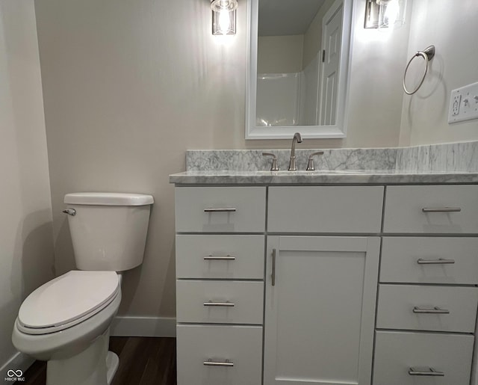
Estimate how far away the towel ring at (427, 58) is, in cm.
102.2
